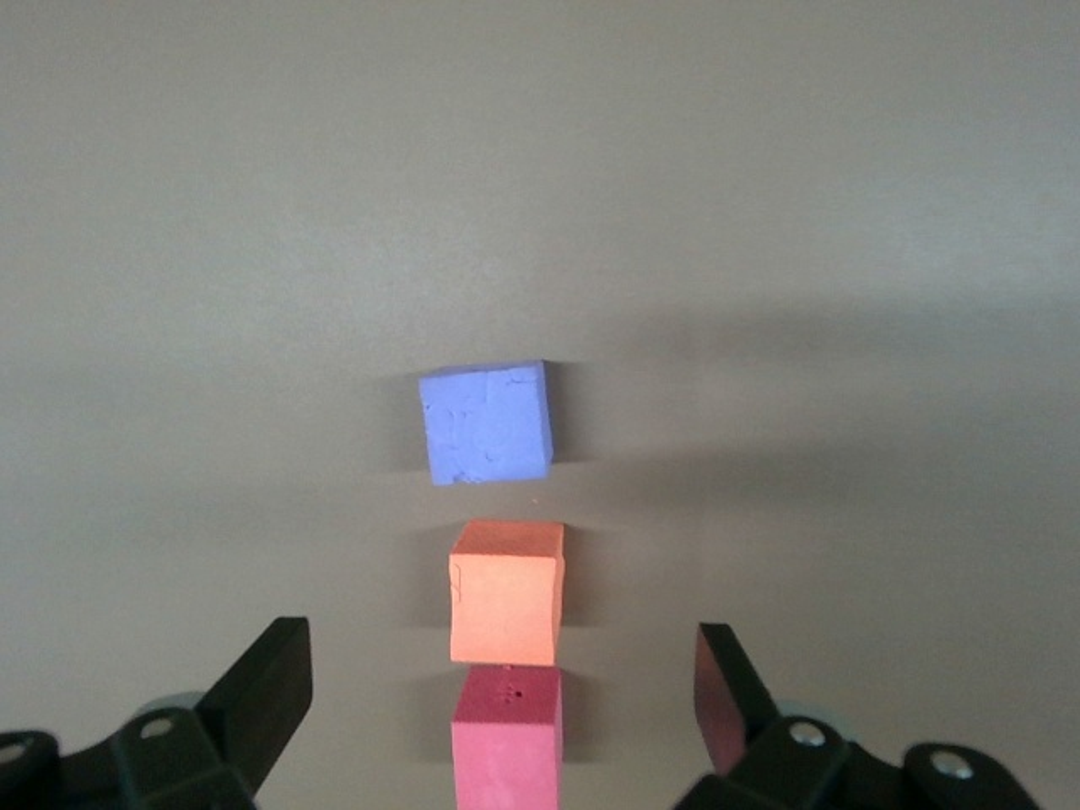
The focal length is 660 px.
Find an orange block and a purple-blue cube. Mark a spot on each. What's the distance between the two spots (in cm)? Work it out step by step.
Orange block: at (505, 591), depth ≈ 36.5 cm
Purple-blue cube: at (485, 424), depth ≈ 34.4 cm
Gap across the image ≈ 9.4 cm
Depth gap = 36.5 − 34.4 = 2.1 cm
Total distance = √(gap across the image² + depth gap²) = √(9.4² + 2.1²) = 9.6 cm
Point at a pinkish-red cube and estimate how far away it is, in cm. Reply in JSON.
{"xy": [505, 753], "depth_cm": 37.6}
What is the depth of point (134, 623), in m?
0.444
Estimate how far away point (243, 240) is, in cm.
39.5
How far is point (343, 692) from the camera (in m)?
0.442
